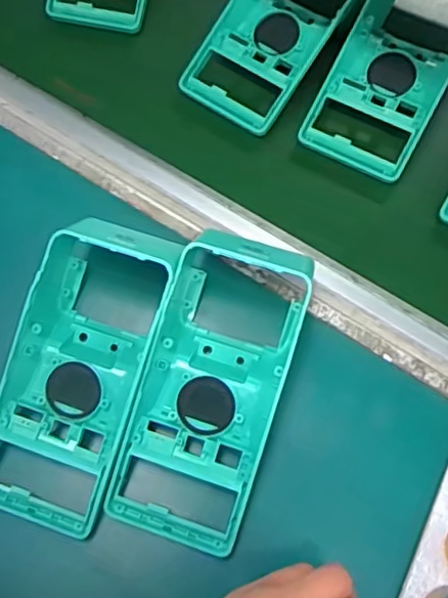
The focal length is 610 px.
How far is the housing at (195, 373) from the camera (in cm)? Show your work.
Edge pixels: (256, 242), (164, 538)
Actual size ≈ 18.8 cm
Size in pixels = √((256 - 164)² + (538 - 242)²) = 310 px
Distance = focal length × actual size / size in pixels = 610 × 18.8 / 310 = 37.0 cm
